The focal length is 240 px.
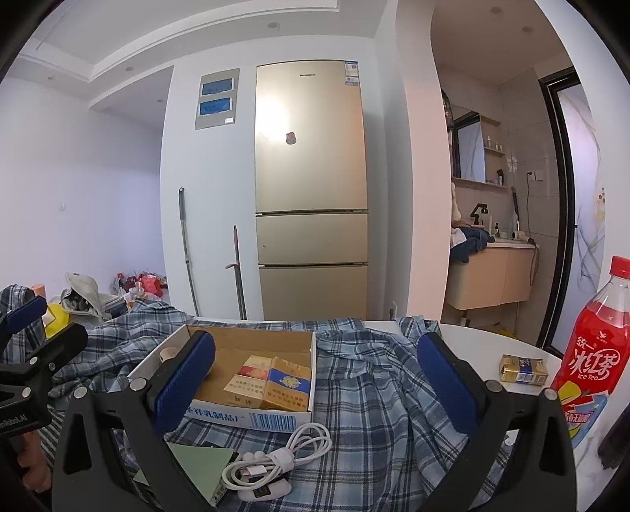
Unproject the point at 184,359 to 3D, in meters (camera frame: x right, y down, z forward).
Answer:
(-0.050, 0.037, 0.079)

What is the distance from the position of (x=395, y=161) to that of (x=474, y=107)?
3.426 feet

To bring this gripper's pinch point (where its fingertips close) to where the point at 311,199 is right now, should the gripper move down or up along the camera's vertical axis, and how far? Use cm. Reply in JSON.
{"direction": "up", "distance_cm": 32.5}

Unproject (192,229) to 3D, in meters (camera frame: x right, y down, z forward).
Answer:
(-0.895, -0.248, 1.620)

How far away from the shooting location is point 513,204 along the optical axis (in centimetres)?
149.1

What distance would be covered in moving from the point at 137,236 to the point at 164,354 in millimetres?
3241

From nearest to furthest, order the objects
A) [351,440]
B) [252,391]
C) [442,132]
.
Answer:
1. [351,440]
2. [252,391]
3. [442,132]

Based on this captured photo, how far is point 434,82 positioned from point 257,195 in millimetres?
1213

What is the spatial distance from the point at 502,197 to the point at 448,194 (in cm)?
92.1

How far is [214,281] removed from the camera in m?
1.696

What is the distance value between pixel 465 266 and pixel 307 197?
94.9 cm

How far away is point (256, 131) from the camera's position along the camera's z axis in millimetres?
1009

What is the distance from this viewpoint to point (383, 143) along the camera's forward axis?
1500 mm

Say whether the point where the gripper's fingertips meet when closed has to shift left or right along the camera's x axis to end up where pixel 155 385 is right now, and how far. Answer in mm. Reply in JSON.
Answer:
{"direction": "left", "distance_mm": 56}

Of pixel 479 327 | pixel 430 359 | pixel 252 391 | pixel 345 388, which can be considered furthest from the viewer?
pixel 479 327

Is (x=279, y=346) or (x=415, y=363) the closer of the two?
(x=415, y=363)

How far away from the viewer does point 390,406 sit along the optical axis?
9.76 inches

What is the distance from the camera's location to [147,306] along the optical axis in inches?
17.57

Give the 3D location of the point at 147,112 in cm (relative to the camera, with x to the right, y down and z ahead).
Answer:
(-217.8, -196.9, 214.7)

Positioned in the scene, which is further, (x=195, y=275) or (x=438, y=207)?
(x=195, y=275)

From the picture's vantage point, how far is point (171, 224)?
1.615m

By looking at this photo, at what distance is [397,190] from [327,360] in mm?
1259

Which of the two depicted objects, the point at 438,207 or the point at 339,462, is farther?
the point at 438,207

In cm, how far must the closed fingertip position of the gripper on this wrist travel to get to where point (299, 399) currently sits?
16.7

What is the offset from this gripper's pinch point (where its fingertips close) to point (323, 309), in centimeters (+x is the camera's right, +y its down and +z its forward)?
(4.5, 19.1, 104.5)

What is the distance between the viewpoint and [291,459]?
0.158 meters

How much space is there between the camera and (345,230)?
43.26 inches
